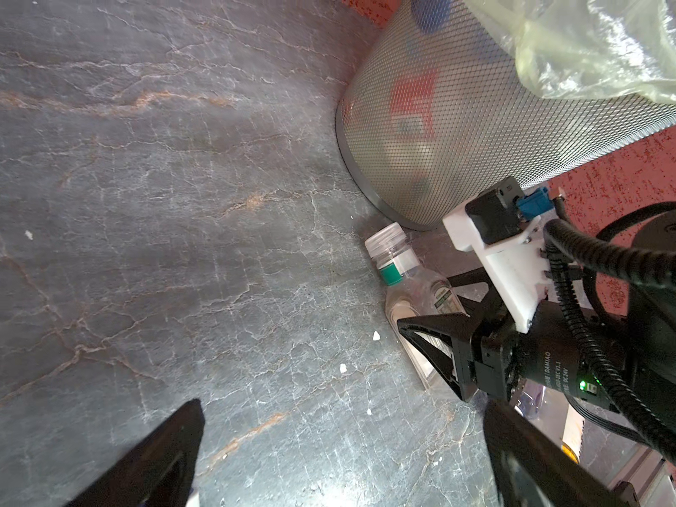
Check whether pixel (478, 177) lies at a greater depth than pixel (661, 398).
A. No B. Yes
B. Yes
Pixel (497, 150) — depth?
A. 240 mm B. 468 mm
A. 240 mm
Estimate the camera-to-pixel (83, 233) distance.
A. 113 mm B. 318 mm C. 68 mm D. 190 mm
D. 190 mm
